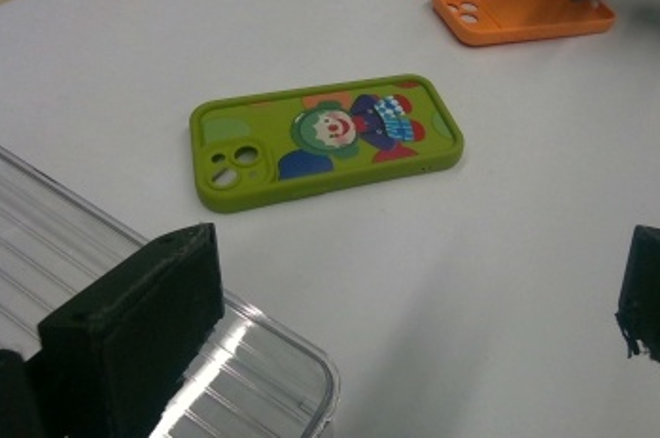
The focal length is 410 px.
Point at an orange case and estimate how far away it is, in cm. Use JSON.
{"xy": [494, 14], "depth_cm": 35.2}
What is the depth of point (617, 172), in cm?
26.0
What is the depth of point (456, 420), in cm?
16.7
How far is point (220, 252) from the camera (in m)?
0.199
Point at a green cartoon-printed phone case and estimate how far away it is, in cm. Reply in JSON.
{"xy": [294, 144], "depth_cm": 23.0}
